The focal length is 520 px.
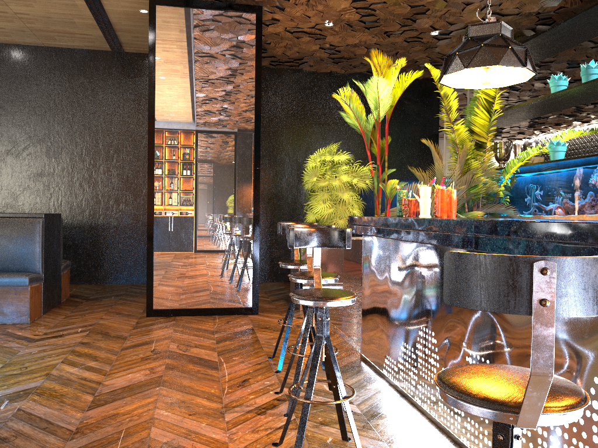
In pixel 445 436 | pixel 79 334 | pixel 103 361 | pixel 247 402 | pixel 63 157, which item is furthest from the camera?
pixel 63 157

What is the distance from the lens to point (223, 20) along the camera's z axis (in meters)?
5.87

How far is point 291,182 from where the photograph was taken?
8.84m

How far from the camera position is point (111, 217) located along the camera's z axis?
327 inches

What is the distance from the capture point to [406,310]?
11.0ft

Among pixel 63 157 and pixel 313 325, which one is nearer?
pixel 313 325

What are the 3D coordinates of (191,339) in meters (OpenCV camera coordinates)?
(-0.99, 1.07, 4.80)

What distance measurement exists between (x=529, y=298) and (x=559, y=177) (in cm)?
594

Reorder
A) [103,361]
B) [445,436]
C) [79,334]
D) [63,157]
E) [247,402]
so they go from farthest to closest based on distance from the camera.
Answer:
[63,157]
[79,334]
[103,361]
[247,402]
[445,436]

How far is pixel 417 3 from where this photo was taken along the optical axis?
19.7 feet

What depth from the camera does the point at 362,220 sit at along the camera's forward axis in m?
3.89

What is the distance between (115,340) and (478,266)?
4355 mm

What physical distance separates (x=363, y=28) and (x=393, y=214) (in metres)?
2.53

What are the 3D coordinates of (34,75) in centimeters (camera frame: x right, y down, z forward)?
(-411, -231, 803)

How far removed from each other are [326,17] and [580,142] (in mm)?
10413

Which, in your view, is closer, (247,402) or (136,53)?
(247,402)

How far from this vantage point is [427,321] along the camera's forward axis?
304 centimetres

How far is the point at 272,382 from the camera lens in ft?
11.8

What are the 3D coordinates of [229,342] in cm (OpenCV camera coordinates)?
(-63, 108, 471)

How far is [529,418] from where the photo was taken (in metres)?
1.01

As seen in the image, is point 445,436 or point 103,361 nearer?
point 445,436

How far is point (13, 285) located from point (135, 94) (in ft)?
13.5

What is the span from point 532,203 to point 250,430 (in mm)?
5245
